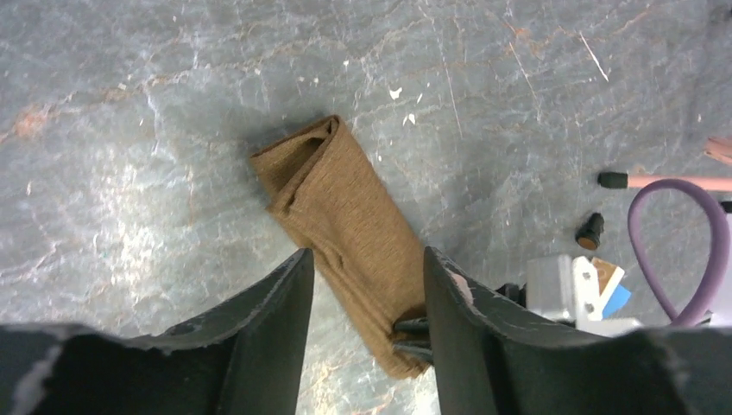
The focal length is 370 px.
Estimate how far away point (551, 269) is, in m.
0.227
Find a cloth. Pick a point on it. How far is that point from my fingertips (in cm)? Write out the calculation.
Where the fingertips would meet: pixel (367, 255), depth: about 14.9 cm
Cloth: pixel (334, 209), depth: about 27.8 cm
Forward = object depth - fingertip depth = 27.8 - 14.9 = 12.9 cm
Right of the fingertips: about -2.6 cm
Down from the fingertips: about -1.8 cm
Straight-line distance = sqrt(forward^2 + right^2 + down^2) = sqrt(12.9^2 + (-2.6)^2 + (-1.8)^2) = 13.3 cm
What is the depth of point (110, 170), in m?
0.228
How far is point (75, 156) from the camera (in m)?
0.219
